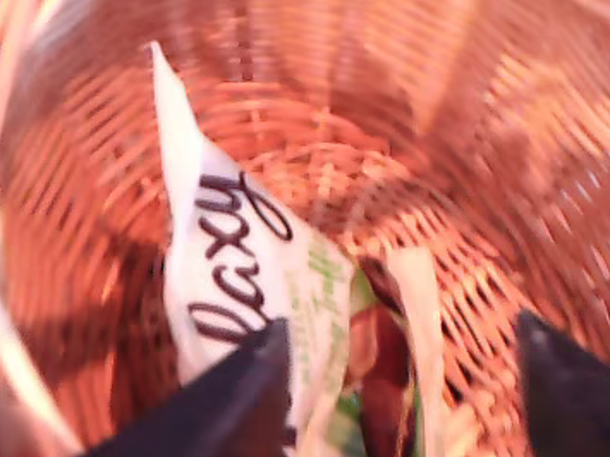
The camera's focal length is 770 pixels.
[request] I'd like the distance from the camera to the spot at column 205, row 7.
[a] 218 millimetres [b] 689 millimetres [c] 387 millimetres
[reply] [a] 218 millimetres
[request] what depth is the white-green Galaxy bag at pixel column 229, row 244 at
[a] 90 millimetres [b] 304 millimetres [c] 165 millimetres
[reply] [c] 165 millimetres
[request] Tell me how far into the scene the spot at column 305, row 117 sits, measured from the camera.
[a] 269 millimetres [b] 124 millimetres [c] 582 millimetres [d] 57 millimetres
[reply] [a] 269 millimetres
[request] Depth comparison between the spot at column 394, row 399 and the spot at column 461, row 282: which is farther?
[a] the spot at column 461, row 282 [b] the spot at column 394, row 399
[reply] [a] the spot at column 461, row 282
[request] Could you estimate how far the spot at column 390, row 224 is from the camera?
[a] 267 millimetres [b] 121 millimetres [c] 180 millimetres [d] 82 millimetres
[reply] [a] 267 millimetres
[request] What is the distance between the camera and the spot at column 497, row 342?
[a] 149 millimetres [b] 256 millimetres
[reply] [b] 256 millimetres
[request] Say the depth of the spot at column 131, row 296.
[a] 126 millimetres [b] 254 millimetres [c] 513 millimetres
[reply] [b] 254 millimetres
